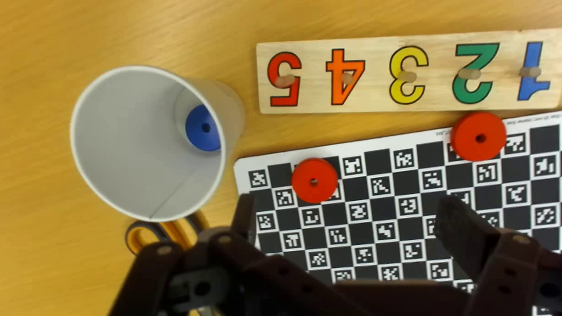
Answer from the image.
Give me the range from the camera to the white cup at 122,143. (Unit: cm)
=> It's about 20.6 cm away.
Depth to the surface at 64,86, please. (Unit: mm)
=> It's 296 mm away.
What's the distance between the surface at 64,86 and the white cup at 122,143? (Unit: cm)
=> Best guess: 13.9 cm.
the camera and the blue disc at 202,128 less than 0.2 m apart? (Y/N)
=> N
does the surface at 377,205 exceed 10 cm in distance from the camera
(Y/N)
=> Y
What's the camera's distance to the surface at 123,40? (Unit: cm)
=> Roughly 27.7 cm.
